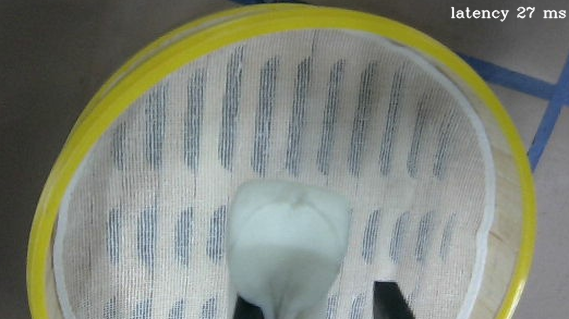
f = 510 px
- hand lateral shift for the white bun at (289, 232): Left: 0.01 m.
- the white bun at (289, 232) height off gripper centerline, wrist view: Up: 0.02 m.
